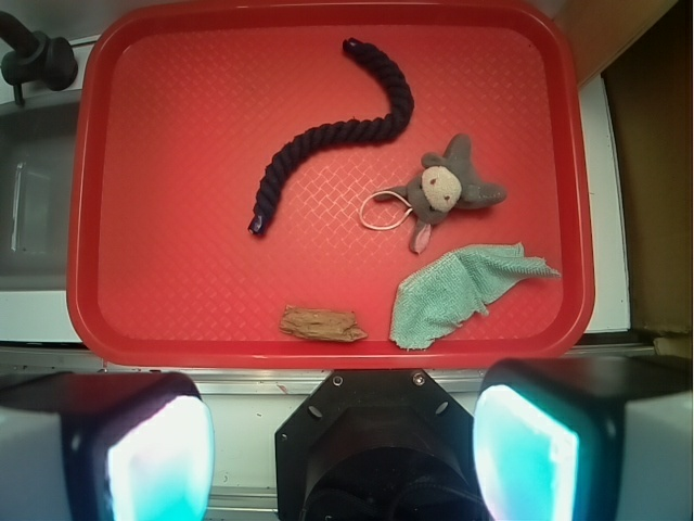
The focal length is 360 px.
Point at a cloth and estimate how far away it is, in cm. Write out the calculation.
Location: (460, 292)
Endpoints: (391, 325), (524, 252)
Size in pixels = √((524 - 391)² + (325 - 252)²) = 152 px
True size ≈ 11.7 cm
Distance from the camera = focal length · true size / size in pixels = 360 · 11.7 / 152 = 27.7 cm
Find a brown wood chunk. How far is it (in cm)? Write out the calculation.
Location: (323, 323)
Endpoints: (281, 321), (361, 329)
Size in pixels = √((361 - 281)² + (329 - 321)²) = 80 px
True size ≈ 6.1 cm
Distance from the camera = focal length · true size / size in pixels = 360 · 6.1 / 80 = 27.4 cm
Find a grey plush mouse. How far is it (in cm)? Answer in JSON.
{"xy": [445, 190], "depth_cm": 24.6}
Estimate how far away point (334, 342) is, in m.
0.28
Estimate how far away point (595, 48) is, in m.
0.26
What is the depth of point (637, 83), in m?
0.26
